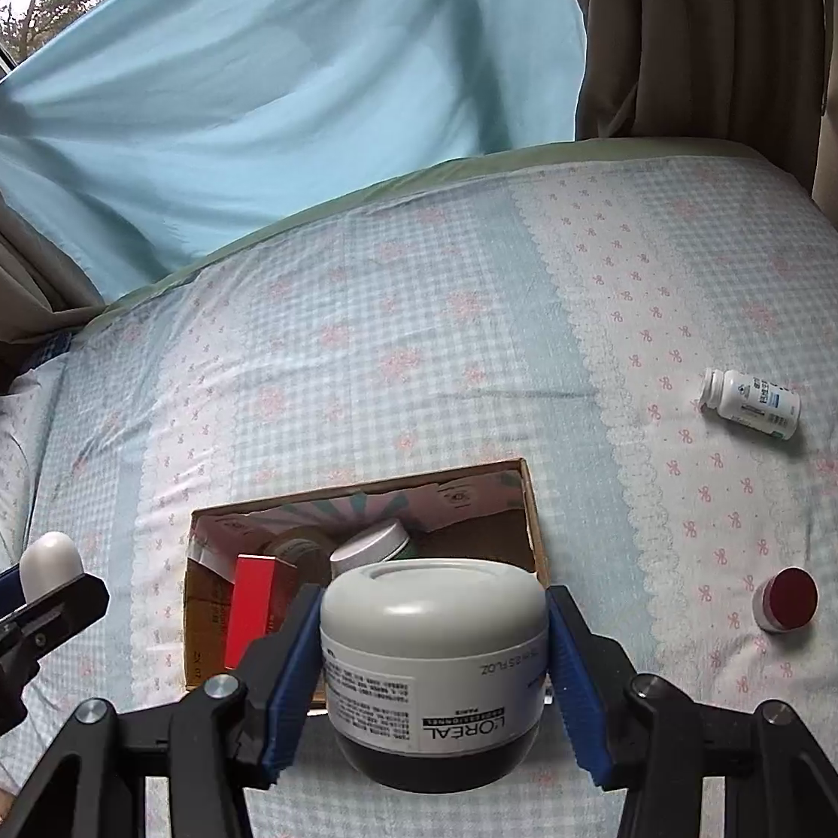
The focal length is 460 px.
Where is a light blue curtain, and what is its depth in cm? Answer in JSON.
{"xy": [250, 101], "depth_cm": 61.7}
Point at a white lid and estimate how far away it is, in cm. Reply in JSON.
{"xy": [372, 545], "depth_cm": 36.3}
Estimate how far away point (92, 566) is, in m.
0.549
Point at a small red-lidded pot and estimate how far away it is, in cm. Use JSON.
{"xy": [786, 599], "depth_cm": 29.1}
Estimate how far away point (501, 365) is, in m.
0.478
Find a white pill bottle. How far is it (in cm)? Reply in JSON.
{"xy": [751, 404], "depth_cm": 35.3}
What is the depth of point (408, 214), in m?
0.611
